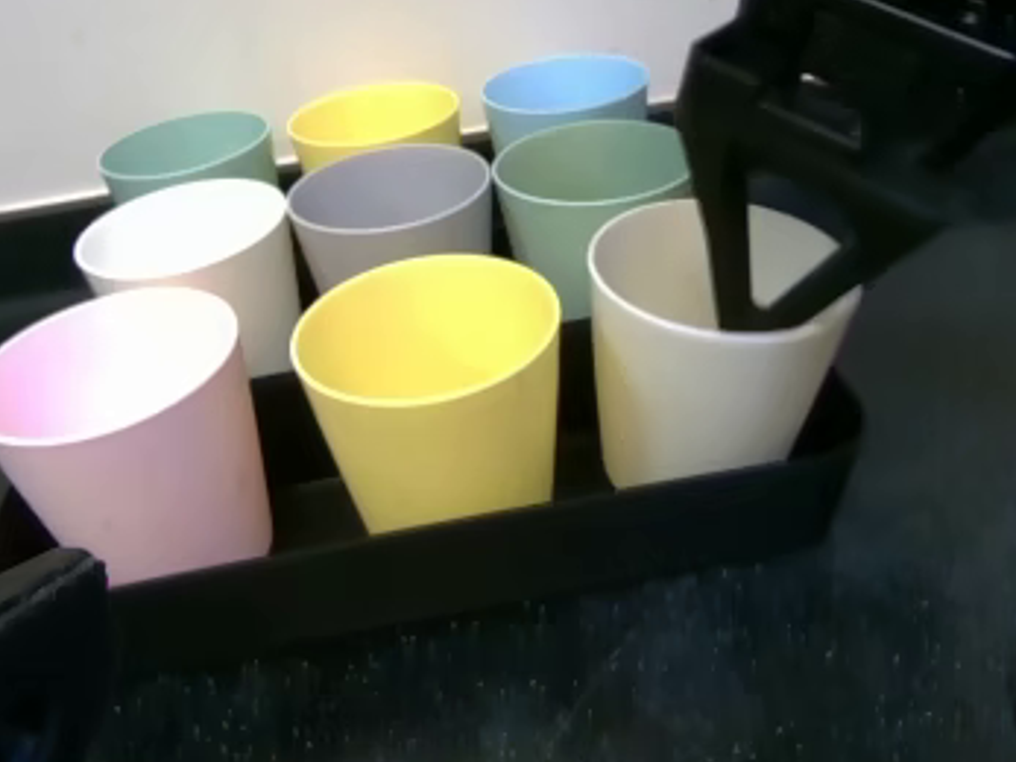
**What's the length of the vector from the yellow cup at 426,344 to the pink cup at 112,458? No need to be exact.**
It comes to 11cm.

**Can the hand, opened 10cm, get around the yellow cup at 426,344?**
Yes.

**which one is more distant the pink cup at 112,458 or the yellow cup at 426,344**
That would be the yellow cup.

